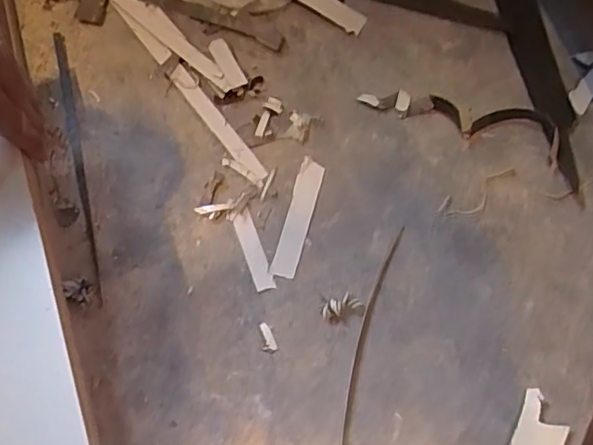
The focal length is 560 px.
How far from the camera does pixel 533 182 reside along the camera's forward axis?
1.878ft

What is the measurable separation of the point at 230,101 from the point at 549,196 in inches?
13.59

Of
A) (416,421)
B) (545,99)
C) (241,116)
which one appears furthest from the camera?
(545,99)

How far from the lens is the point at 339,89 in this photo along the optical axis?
0.61 metres

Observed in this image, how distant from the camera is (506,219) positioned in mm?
563

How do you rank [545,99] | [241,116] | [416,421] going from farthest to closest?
1. [545,99]
2. [241,116]
3. [416,421]

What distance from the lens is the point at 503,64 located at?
2.008ft

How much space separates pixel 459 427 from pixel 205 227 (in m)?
0.30

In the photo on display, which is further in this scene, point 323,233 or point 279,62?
point 279,62

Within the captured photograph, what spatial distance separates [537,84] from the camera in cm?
64.5

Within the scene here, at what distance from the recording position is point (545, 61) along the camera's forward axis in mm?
643

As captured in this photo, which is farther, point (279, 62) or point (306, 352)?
point (279, 62)

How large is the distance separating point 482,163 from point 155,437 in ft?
1.36

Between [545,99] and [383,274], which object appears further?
[545,99]

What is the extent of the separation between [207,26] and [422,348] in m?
0.41

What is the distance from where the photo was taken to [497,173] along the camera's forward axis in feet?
1.88

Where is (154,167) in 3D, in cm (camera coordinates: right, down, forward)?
(-14.6, -5.6, 57.7)

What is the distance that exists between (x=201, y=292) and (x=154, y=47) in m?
0.28

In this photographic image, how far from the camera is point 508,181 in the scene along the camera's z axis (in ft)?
1.88

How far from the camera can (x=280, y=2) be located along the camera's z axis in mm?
618

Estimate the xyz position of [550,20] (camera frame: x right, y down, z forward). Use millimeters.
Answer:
(291, -232, 642)

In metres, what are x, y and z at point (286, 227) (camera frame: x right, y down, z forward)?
(-0.010, 0.005, 0.556)

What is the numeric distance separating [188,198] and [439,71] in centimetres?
30.3
